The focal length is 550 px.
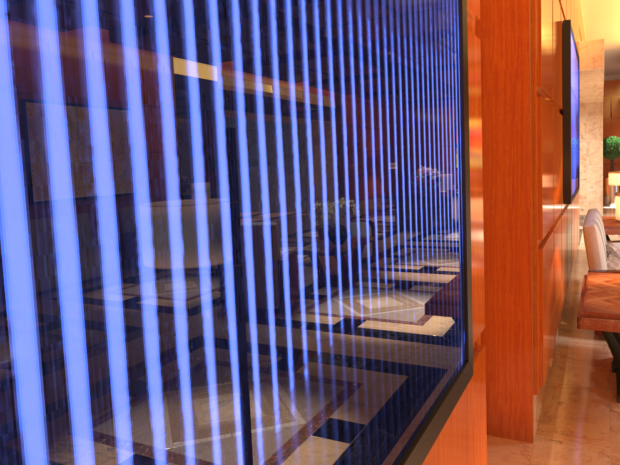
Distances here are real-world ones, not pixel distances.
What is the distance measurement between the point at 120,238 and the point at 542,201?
2.95 m

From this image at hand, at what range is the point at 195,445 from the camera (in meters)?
0.35

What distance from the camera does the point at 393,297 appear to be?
0.67 meters

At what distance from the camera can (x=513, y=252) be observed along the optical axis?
116 inches

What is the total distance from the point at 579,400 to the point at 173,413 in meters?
3.76

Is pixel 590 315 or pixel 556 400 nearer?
pixel 590 315

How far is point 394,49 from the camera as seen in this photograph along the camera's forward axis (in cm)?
66

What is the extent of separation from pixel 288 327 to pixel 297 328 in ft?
0.05

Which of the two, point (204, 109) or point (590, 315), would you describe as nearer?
point (204, 109)

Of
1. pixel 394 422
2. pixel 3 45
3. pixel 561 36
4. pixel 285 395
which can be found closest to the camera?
pixel 3 45

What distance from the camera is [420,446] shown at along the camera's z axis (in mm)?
756

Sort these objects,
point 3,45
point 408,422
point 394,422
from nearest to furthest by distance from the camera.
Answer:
point 3,45, point 394,422, point 408,422

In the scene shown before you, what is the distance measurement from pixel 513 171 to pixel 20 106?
2912mm

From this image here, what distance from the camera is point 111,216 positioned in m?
0.28

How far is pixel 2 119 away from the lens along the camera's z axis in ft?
0.75

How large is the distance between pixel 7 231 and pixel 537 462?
3117 millimetres

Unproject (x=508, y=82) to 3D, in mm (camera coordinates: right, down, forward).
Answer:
(1028, -772, 2833)

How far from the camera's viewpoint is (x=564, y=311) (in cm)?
544

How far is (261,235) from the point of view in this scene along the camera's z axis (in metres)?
0.41

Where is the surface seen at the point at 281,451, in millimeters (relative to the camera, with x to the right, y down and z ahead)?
(-22, 171, 442)

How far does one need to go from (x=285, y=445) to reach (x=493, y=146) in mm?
2729

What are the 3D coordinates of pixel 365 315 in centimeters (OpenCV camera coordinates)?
(6, 9, 59)

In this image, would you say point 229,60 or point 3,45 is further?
point 229,60
